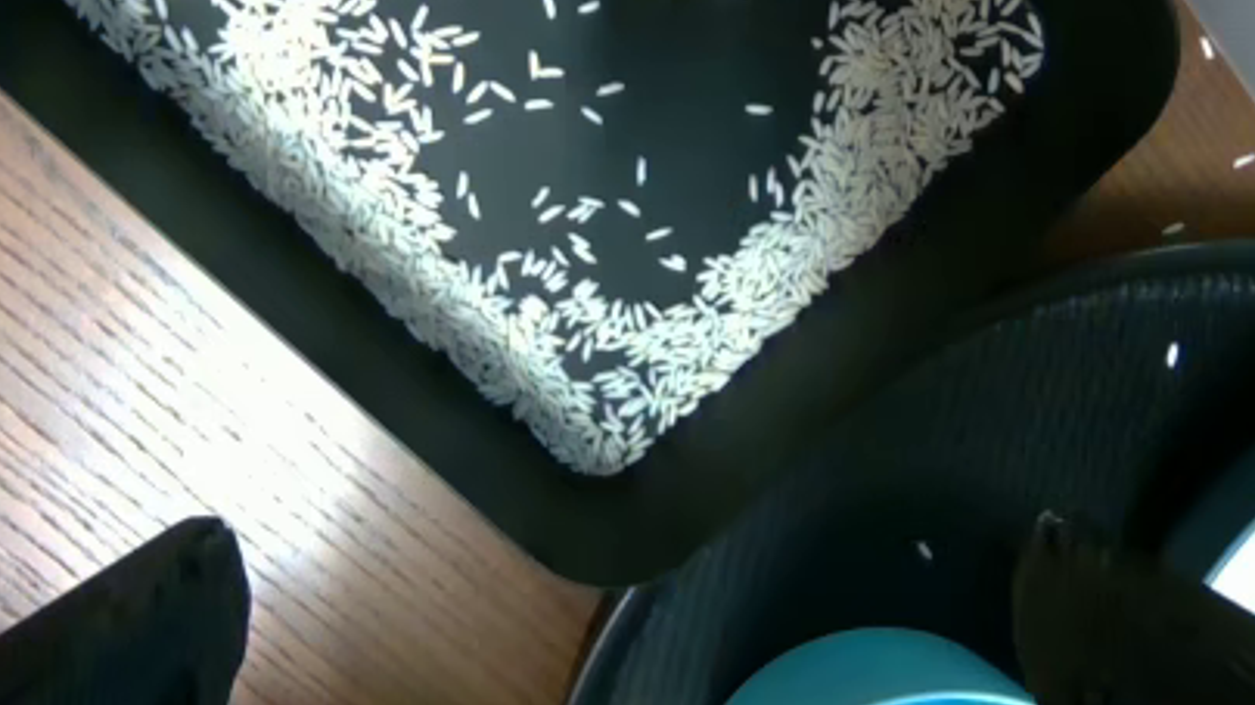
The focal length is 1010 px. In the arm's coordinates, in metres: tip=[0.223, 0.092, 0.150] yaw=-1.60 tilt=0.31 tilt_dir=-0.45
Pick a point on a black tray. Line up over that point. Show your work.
Black tray: at (610, 529)
Going straight down, the gripper lands at: (551, 236)
Offset right in the image ≈ 0.013 m
Offset up in the image ≈ -0.069 m
Image right, in the arm's axes = (cos(yaw), sin(yaw)) = (cos(-1.60), sin(-1.60)) = (-0.029, -1.000)
Image up, in the arm's axes = (-sin(yaw), cos(yaw)) = (1.000, -0.029)
Move = offset right × image right + offset up × image up = 0.013 × (-0.029, -1.000) + (-0.069) × (1.000, -0.029) = (-0.069, -0.011) m
Target = tip + move = (0.223, 0.092) + (-0.069, -0.011) = (0.154, 0.081) m
Distance to move = √((-0.069)² + (-0.011)²) = 0.070 m
Lined up before moving (within 0.02 m)? 0.070 ≥ 0.02, so no
